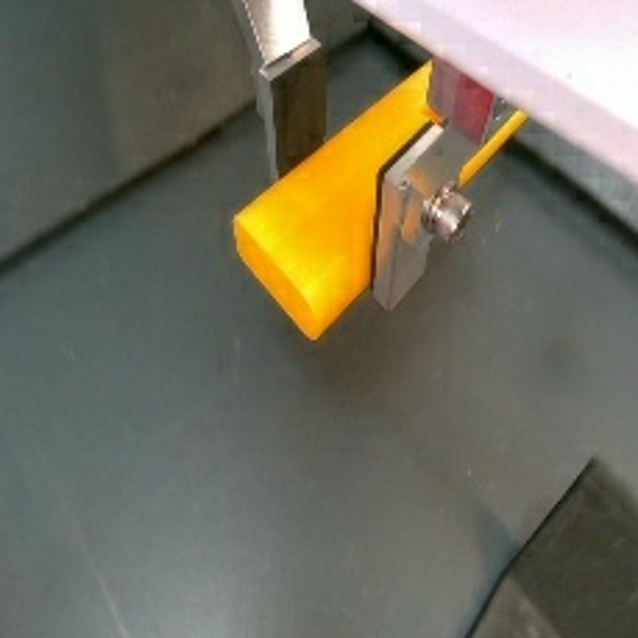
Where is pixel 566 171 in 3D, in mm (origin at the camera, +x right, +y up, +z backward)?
(131, 59, -226)

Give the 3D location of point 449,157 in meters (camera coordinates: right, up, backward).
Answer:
(0.032, 0.030, -0.106)

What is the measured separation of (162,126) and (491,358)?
0.590ft

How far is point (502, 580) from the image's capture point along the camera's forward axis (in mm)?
145

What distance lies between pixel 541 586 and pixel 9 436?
0.637 feet

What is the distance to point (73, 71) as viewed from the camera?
0.644ft

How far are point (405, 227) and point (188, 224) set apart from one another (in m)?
0.14

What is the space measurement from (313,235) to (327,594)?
0.09 meters

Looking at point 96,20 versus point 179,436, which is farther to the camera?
point 96,20

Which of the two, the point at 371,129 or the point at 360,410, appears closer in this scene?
the point at 371,129

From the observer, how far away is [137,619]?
141 mm

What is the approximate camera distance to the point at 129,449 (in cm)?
16.5

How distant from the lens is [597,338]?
0.20 m

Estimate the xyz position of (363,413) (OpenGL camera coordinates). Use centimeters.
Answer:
(1.8, -2.9, -17.5)

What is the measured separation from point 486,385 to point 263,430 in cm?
9.4

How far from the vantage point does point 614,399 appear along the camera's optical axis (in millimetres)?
183

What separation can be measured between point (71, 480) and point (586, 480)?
175 mm

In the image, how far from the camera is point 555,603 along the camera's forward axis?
0.14m

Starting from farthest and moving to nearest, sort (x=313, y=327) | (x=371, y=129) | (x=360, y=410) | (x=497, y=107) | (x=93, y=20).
(x=93, y=20) > (x=360, y=410) > (x=371, y=129) > (x=313, y=327) > (x=497, y=107)

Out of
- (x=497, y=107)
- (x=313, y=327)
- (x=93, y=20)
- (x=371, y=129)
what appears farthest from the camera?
(x=93, y=20)

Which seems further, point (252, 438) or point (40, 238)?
point (40, 238)

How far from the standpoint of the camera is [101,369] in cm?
17.8

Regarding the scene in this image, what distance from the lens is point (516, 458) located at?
17.0 cm
